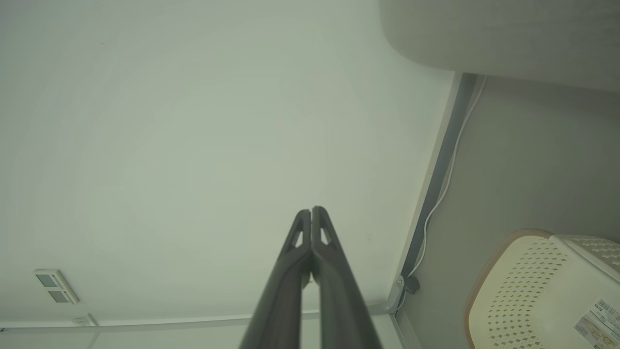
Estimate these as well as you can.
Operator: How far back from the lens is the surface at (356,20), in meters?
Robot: 0.554 meters.
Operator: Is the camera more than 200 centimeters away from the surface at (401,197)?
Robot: No.
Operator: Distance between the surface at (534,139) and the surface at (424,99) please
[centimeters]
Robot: 28.0 centimeters.
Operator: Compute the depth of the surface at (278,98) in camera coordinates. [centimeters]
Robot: 60.8 centimeters.
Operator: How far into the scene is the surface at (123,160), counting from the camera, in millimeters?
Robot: 623 millimeters.
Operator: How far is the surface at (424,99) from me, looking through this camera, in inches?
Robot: 26.0 inches.
